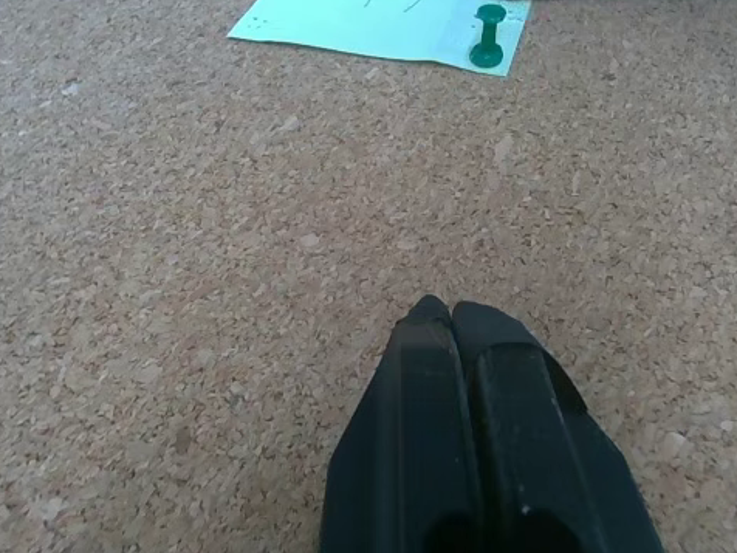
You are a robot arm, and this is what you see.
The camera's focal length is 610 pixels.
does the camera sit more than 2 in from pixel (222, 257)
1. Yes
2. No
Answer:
1
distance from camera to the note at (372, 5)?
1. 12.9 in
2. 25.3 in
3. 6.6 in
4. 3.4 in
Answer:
3
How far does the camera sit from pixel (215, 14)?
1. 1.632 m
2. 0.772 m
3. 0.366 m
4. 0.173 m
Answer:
4
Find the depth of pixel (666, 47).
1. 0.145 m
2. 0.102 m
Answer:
1
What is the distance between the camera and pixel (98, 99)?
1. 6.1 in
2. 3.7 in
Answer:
1
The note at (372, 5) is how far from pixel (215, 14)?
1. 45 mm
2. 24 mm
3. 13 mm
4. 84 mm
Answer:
1
